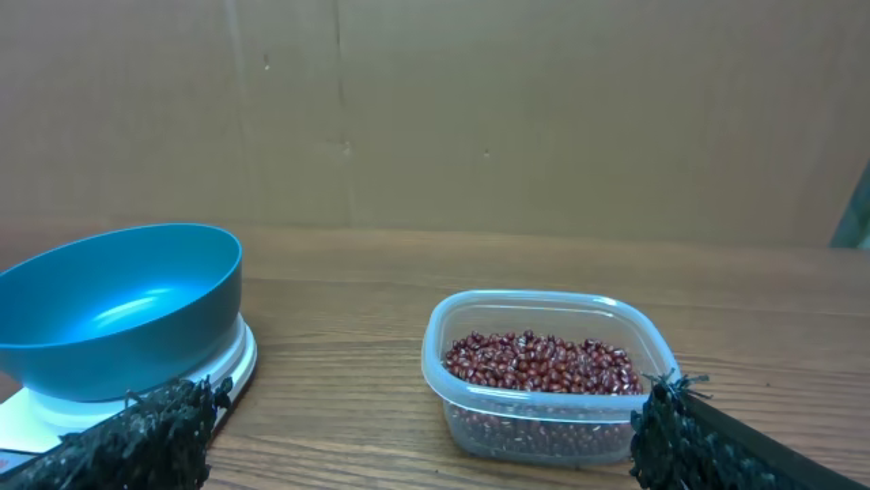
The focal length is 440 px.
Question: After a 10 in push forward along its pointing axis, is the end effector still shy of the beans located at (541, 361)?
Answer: Nope.

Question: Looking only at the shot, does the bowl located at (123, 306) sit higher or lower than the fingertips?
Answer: In the shot, the bowl located at (123, 306) appears higher than the fingertips.

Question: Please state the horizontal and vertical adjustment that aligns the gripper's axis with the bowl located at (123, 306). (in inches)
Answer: The sideways and vertical offset from the gripper's axis to the bowl located at (123, 306) is 10.5 in left and 5.3 in down.

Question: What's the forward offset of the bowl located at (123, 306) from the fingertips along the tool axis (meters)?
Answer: Around 0.245 m forward.

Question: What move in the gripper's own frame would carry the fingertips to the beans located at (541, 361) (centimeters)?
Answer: In the end effector's own frame, reaching the beans located at (541, 361) takes a move of 7.8 cm right, 13.6 cm down and 18.0 cm forward.

